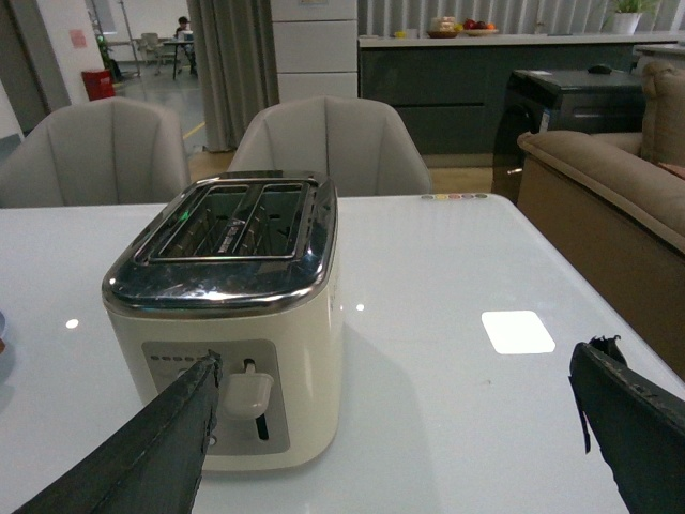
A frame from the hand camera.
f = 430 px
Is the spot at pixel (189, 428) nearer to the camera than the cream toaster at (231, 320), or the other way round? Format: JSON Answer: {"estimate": "spot at pixel (189, 428)"}
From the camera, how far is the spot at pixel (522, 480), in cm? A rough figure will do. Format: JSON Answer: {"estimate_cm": 35}
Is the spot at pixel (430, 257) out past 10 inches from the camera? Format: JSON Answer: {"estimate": true}
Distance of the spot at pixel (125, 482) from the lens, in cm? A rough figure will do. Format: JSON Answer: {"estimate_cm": 6}
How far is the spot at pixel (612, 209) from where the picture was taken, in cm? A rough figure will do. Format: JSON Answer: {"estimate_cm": 116}
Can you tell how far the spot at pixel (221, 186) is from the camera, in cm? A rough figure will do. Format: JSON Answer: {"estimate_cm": 42}
